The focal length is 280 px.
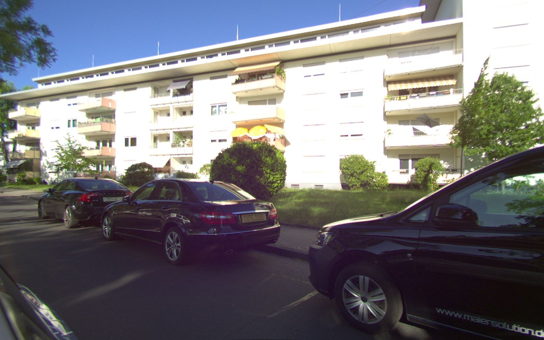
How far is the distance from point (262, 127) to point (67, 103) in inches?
1125

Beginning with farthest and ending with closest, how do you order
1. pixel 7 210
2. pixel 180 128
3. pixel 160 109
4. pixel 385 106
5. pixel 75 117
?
1. pixel 75 117
2. pixel 160 109
3. pixel 180 128
4. pixel 385 106
5. pixel 7 210

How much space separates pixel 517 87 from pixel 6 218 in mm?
25514

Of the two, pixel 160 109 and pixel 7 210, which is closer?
pixel 7 210

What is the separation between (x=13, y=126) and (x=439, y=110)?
57672mm

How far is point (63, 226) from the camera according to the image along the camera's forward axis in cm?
802

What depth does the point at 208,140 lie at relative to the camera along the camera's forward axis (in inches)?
1150

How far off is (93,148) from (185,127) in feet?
46.9

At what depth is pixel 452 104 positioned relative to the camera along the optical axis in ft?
66.2

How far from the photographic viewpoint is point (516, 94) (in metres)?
16.3

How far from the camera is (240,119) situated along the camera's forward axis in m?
26.5

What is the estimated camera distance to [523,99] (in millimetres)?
16314

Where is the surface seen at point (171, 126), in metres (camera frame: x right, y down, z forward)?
(-10.43, -4.45, 30.64)

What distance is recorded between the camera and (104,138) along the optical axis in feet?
114

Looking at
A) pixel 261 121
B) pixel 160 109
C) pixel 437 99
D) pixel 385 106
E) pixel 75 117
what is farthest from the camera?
pixel 75 117

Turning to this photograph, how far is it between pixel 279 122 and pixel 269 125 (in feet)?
3.66

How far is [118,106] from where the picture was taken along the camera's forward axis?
33704mm

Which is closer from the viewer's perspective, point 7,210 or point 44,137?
point 7,210

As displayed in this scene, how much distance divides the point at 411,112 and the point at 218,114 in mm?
17974

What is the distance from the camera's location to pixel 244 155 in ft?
39.9

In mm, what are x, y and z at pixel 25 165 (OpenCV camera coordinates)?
(-31779, -509, 37013)

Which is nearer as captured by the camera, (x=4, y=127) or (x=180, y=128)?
(x=180, y=128)

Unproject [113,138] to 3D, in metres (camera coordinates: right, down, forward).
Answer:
(-18.78, -3.60, 34.38)
